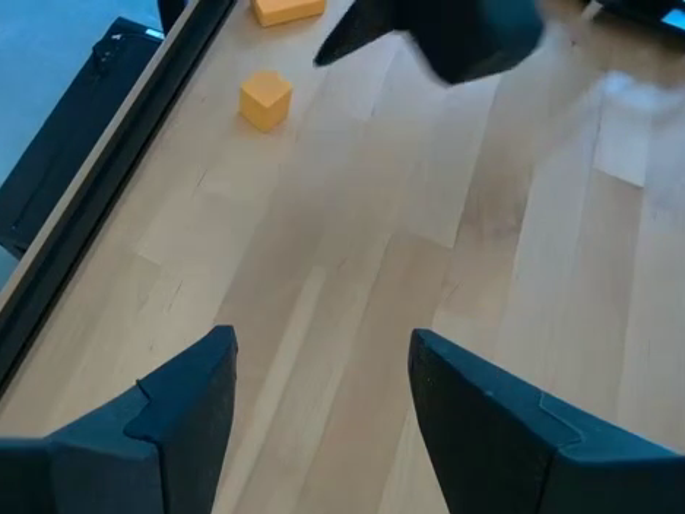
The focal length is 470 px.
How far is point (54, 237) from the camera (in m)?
0.33
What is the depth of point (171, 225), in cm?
34.7
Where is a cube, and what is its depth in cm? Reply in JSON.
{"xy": [266, 100], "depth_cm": 36.1}
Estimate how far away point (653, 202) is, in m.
0.40
